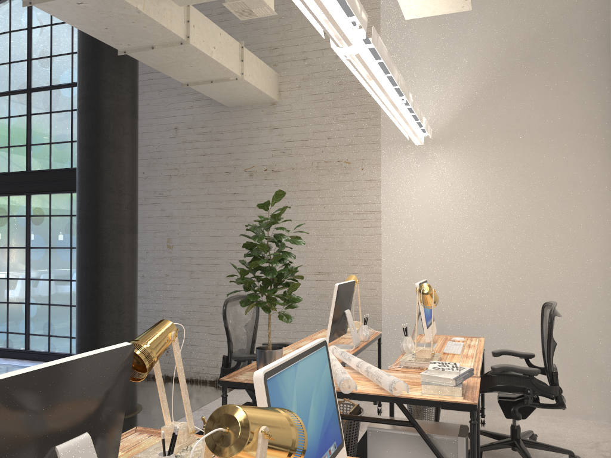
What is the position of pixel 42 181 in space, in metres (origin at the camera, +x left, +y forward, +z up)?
(3.46, 6.96, 0.73)

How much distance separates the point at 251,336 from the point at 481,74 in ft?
10.3

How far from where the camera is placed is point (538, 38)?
4.70 m

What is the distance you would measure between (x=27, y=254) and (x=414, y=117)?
18.3 feet

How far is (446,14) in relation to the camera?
4.97 meters

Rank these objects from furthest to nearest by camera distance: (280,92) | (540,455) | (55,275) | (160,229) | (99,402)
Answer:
1. (55,275)
2. (160,229)
3. (280,92)
4. (540,455)
5. (99,402)

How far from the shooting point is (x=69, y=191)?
6.80 metres

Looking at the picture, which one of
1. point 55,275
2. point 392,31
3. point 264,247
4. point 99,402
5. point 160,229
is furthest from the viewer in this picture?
point 55,275

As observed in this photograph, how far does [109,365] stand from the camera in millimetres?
1452

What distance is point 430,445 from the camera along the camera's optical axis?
281 centimetres

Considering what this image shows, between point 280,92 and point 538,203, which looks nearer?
point 538,203

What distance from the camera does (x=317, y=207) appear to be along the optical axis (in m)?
5.38

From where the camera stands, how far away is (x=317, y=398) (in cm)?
147

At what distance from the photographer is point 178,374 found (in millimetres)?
1872

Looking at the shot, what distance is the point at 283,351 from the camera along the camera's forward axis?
12.3ft

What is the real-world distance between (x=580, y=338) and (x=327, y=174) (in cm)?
273

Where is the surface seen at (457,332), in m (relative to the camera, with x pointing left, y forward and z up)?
(-1.40, 4.89, -0.88)

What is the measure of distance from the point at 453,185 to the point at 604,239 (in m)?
1.34

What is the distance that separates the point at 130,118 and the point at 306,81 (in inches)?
71.4

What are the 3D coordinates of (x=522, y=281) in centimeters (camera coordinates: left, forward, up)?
(-193, 471, -39)

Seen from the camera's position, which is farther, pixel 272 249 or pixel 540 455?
pixel 272 249

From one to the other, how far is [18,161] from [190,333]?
360 centimetres

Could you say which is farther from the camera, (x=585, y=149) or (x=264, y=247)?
(x=585, y=149)
